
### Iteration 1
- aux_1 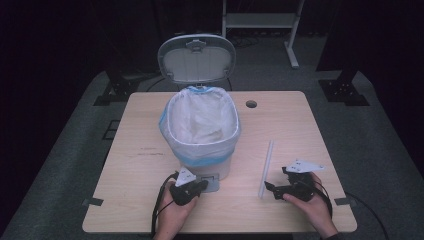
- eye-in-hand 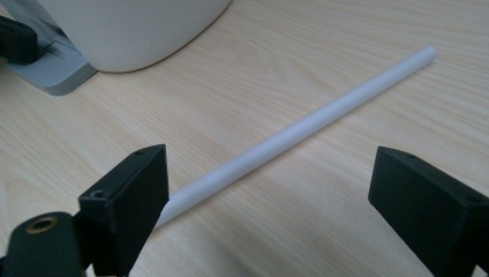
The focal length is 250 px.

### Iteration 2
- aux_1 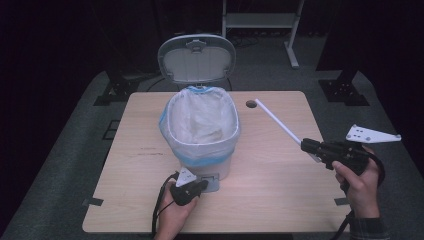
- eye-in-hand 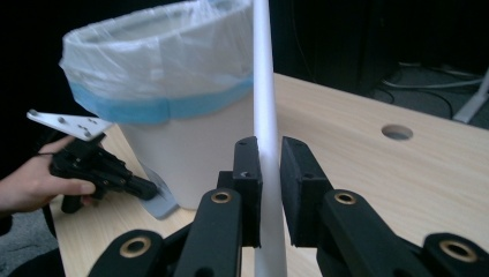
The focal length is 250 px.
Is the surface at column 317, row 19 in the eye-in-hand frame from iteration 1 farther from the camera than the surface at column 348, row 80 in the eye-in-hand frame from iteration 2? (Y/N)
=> N
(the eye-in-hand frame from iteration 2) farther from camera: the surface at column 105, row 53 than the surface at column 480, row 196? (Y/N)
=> N
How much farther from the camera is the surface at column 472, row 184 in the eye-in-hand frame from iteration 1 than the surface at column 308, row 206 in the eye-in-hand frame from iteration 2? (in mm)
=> 62
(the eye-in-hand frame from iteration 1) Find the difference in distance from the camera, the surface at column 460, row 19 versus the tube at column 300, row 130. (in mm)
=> 64
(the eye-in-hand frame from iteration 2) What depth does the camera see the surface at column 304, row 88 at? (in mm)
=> 615
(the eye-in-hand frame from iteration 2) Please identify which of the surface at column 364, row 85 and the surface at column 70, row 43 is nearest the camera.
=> surface at column 70, row 43
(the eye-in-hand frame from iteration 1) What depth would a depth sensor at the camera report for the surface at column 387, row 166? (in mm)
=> 80
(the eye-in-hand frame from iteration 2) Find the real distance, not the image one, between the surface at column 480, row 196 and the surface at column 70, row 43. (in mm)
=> 502
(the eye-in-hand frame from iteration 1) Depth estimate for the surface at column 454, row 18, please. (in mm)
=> 214
